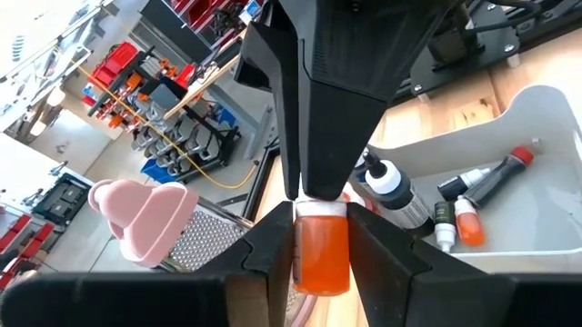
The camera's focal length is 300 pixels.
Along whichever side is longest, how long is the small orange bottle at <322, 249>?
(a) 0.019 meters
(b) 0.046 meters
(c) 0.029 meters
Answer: (c)
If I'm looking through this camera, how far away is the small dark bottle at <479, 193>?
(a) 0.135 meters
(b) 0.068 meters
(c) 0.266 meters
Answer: (c)
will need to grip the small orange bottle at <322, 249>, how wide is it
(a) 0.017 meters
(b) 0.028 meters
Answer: (a)
